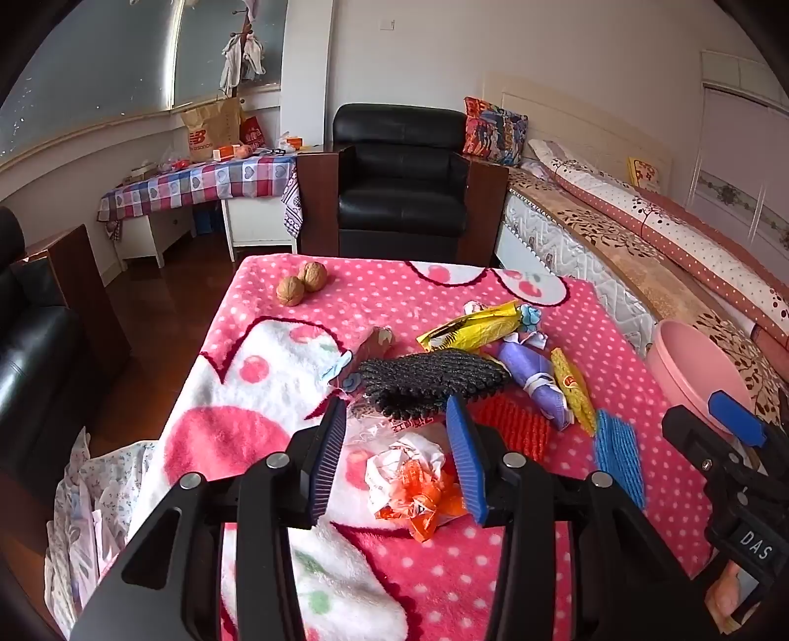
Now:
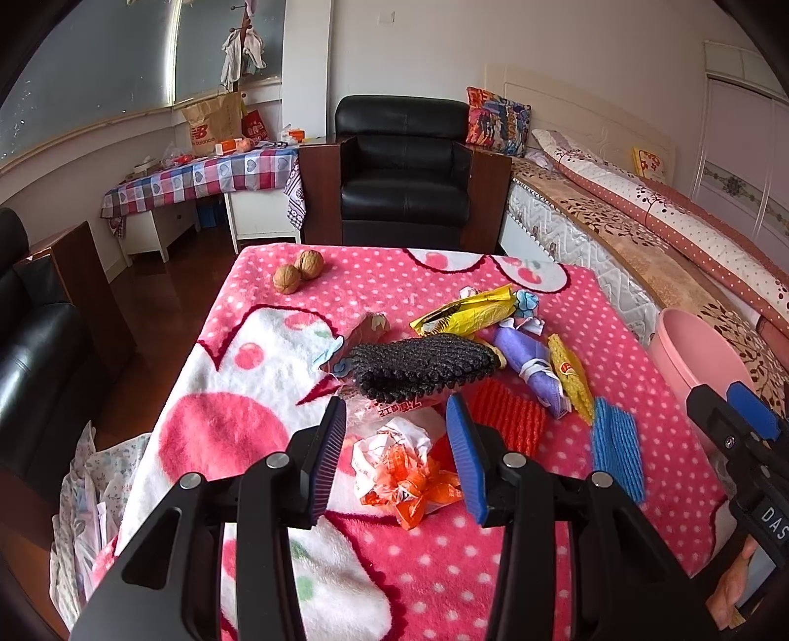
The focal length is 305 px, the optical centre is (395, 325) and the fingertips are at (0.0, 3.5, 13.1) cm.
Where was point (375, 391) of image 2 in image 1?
[392, 408]
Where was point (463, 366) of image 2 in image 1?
[476, 383]
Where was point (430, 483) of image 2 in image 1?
[444, 497]
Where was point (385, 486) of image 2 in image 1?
[400, 501]
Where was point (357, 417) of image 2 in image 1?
[371, 433]
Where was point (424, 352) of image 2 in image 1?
[435, 368]
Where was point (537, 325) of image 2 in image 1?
[541, 339]
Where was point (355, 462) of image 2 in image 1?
[369, 478]
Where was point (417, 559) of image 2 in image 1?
[430, 570]
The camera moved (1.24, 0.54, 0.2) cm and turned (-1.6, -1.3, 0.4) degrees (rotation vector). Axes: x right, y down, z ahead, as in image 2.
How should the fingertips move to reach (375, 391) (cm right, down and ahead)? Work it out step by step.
In image 1: (392, 408)
Lens distortion: small
With the camera's turn undone = (392, 408) rotated by (1.6, 1.3, -0.4) degrees = (399, 399)
Disparity in x = 399 − 375 = 24 px
Pixels from centre = 399 − 395 = 4 px
Depth = (focal length × move right − pixels from centre × move ahead) ÷ disparity = (305 × 1.24 − 4 × 0.2) ÷ 24 = (378.2 − 0.8) ÷ 24 = 377.4 ÷ 24 = 15.7 cm
Right of the camera = (x − centre x) × depth ÷ focal length = (375 − 395) × 15.7 ÷ 305 = -1.0 cm
Down from the camera = (y − centre y) × depth ÷ focal length = (391 − 325) × 15.7 ÷ 305 = 3.4 cm
Offset = (right, down, depth) − fingertips = (-1.0, 3.4, 15.7) − (0.0, 3.5, 13.1) = (-1.0, -0.1, 2.6) cm
Would closing now pinch that exact spot? no
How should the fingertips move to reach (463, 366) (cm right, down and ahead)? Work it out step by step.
In image 1: (476, 383)
Lens distortion: too large to triangulate
Depth ≈ 15.9 cm
Right of the camera = (x − centre x) × depth ÷ focal length = (463 − 395) × 15.9 ÷ 305 = 3.5 cm
Down from the camera = (y − centre y) × depth ÷ focal length = (366 − 325) × 15.9 ÷ 305 = 2.1 cm
Offset = (right, down, depth) − fingertips = (3.5, 2.1, 15.9) − (0.0, 3.5, 13.1) = (3.5, -1.4, 2.8) cm
Would closing now pinch that exact spot? no
